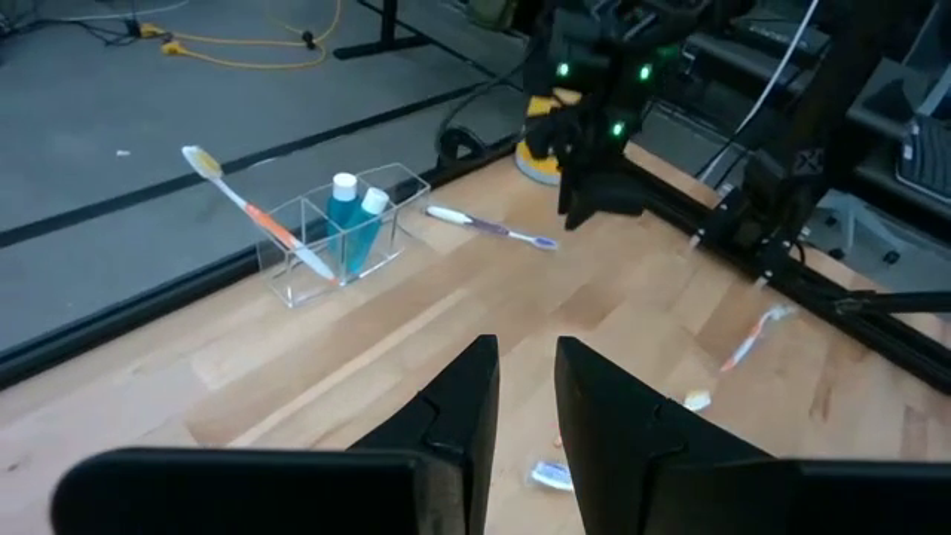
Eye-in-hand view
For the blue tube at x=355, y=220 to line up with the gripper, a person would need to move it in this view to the right.
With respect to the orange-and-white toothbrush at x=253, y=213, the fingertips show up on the right side of the frame.
